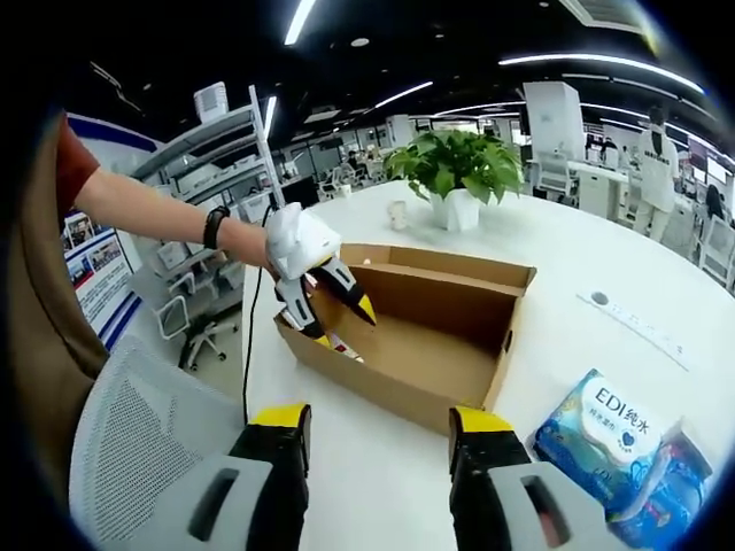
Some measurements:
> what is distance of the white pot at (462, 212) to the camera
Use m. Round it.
0.63 meters
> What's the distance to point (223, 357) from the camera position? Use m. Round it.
1.58 meters
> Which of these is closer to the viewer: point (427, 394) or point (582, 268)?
point (427, 394)
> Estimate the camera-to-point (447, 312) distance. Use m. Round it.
0.33 meters
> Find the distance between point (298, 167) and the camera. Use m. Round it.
5.15 meters
